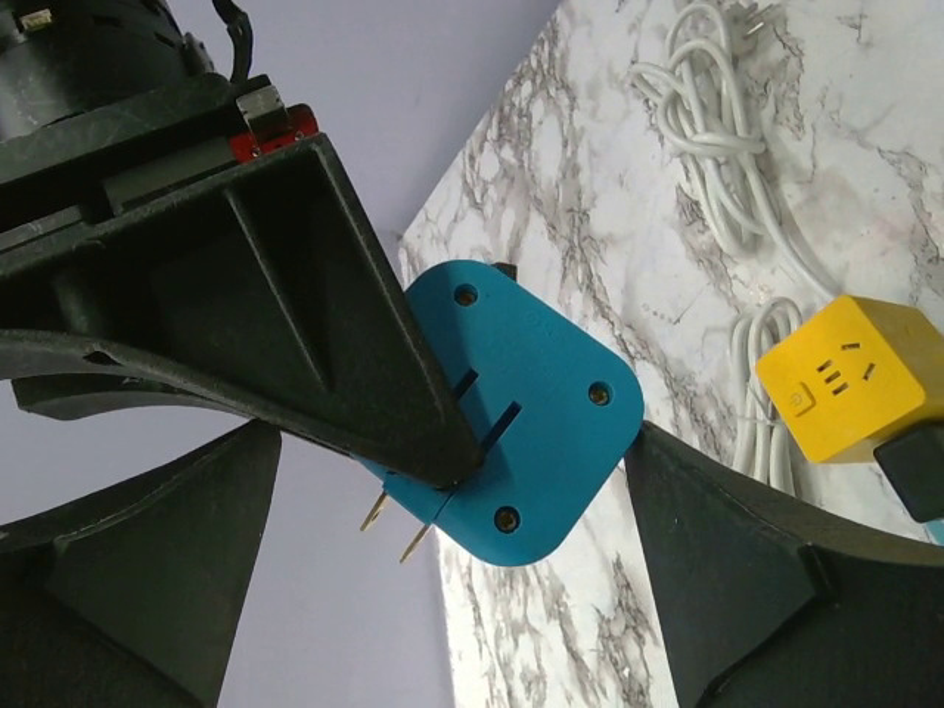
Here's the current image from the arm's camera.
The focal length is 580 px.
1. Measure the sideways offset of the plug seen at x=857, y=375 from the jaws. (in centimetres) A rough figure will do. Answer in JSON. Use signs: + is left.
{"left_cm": -17}
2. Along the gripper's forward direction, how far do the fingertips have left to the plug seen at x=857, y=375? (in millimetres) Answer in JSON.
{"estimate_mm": 76}
